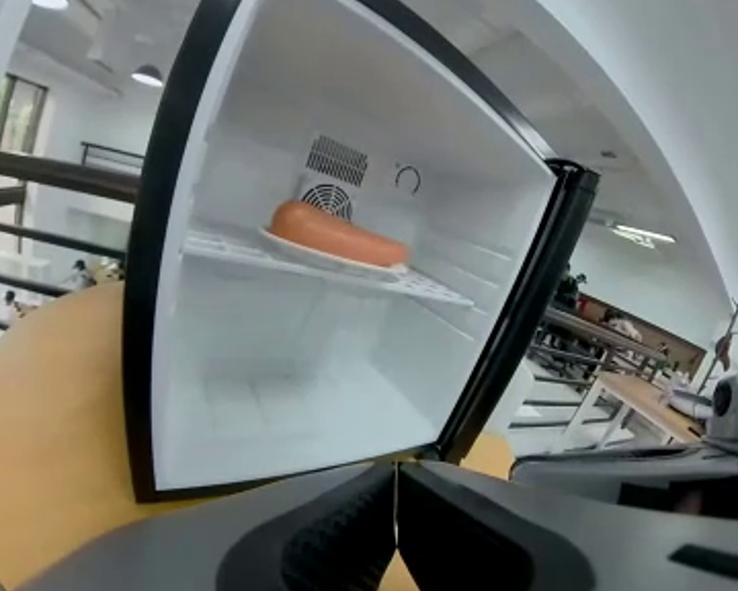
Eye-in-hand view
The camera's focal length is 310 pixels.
The spot at pixel 210,448 and the spot at pixel 269,189: how much farther off is the second one? Use a full sentence.
Answer: The range offset of the spot at pixel 269,189 beyond the spot at pixel 210,448 is 10.2 cm.
Do you have the plate in sight? Return a boolean.
Answer: true
Between the spot at pixel 228,62 and the spot at pixel 667,156, which is further from where the shot was taken? Use a full sentence.
Answer: Between the spot at pixel 667,156 and the spot at pixel 228,62, the greater distance from the camera belongs to the spot at pixel 667,156.
